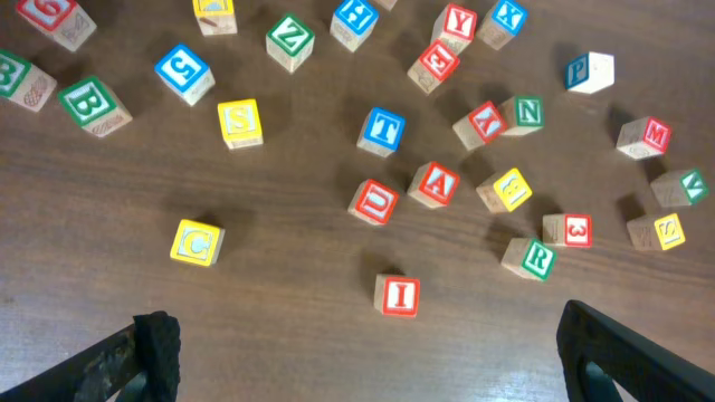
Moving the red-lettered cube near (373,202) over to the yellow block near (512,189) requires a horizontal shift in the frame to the right.
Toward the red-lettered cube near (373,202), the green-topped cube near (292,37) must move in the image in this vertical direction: down.
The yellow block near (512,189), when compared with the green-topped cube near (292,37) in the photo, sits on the right.
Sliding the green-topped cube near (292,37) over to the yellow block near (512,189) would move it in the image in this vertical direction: down.
